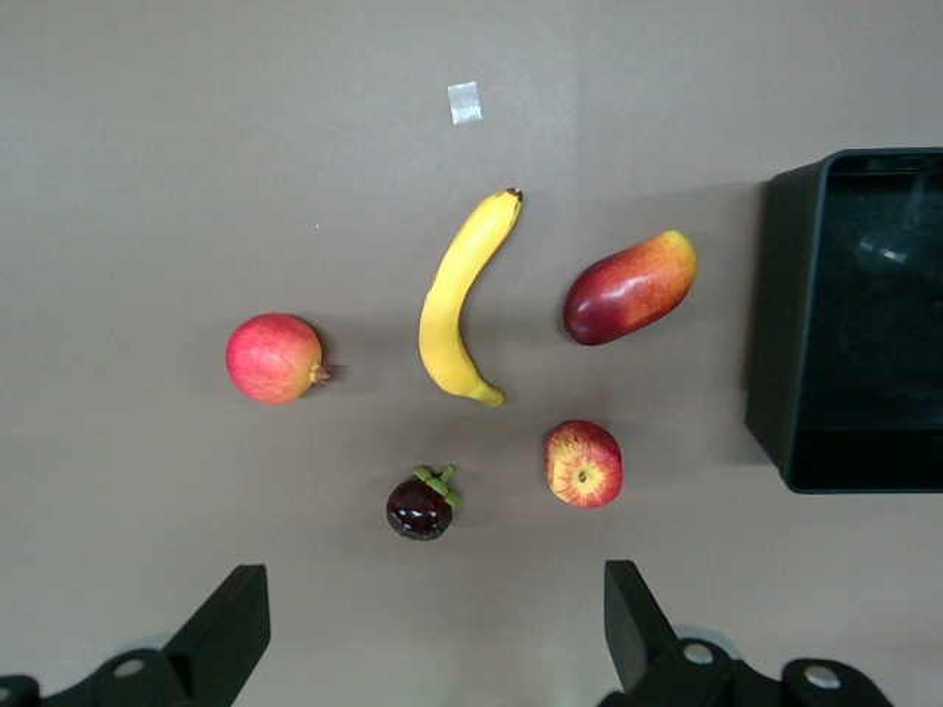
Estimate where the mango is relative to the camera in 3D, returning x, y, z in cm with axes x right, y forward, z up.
12.0, 44.7, 5.6

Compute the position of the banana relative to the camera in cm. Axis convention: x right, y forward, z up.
-1.3, 47.7, 5.0

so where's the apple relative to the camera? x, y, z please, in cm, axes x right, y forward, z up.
9.3, 48.4, -8.9

